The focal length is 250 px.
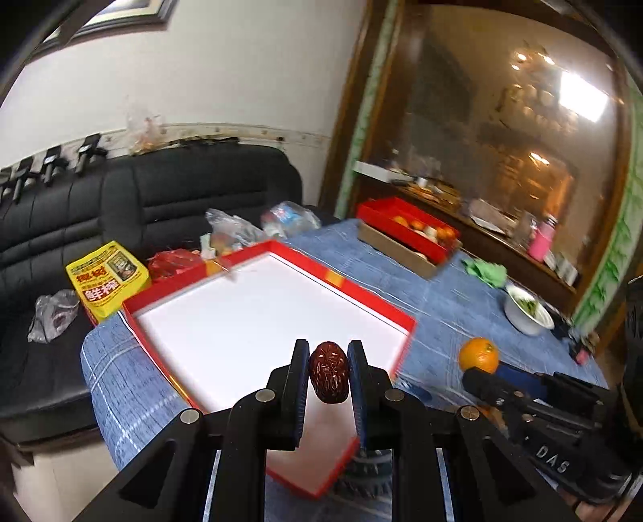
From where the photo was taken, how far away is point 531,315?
405 mm

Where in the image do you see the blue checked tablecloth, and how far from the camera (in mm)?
(437,297), 435 mm

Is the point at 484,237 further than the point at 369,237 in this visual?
Yes

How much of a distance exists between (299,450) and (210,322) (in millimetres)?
165

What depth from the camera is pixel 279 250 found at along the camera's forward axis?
15.67 inches

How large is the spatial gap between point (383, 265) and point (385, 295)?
0.366 feet

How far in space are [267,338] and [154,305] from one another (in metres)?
0.141

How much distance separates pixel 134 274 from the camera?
22.21 inches

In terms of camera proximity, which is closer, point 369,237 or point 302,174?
point 369,237

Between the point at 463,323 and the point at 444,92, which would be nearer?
the point at 463,323

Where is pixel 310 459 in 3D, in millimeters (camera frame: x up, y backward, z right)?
(-143, -167, -10)

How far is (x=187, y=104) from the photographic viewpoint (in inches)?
32.84

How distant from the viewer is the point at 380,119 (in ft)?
3.484

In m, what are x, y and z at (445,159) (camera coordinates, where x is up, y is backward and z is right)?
(0.639, -1.029, 0.620)

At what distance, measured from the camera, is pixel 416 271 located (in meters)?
0.502

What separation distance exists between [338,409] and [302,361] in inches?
5.78

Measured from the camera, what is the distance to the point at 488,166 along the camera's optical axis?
33.96 inches

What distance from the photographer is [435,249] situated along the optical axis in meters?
0.496

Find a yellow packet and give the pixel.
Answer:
(107, 278)

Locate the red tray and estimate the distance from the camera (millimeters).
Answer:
[406, 321], 326 millimeters
